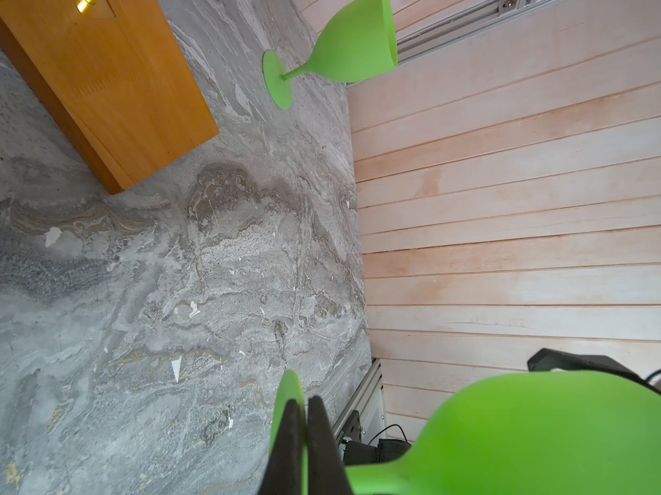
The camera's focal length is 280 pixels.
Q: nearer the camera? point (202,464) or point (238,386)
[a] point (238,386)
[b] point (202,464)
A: [b] point (202,464)
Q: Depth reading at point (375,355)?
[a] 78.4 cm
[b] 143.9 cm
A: [a] 78.4 cm
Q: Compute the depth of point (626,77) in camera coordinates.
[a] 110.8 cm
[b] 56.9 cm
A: [b] 56.9 cm
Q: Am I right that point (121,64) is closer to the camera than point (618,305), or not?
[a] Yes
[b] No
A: [a] Yes
